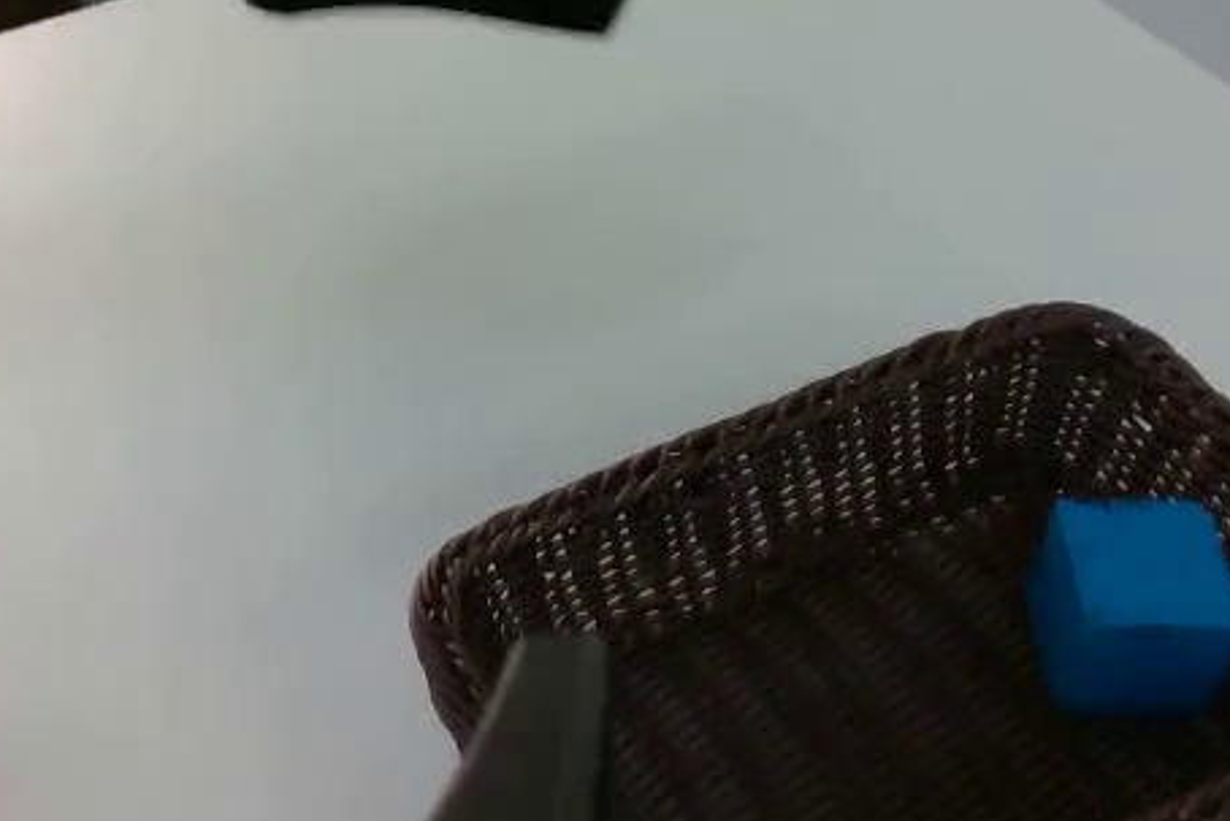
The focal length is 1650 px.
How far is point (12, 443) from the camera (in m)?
0.658
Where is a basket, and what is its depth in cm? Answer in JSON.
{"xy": [797, 578], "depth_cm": 59.9}
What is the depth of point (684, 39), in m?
0.864
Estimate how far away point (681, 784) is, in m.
0.542
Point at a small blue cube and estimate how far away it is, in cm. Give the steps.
Location: (1133, 594)
Edges: (1136, 502), (1136, 711)
Size in the image = 711 - 502 = 209 px
Real size ≈ 6.9 cm
Depth = focal length × real size / size in the image = 1650 × 6.9 / 209 = 54.5 cm
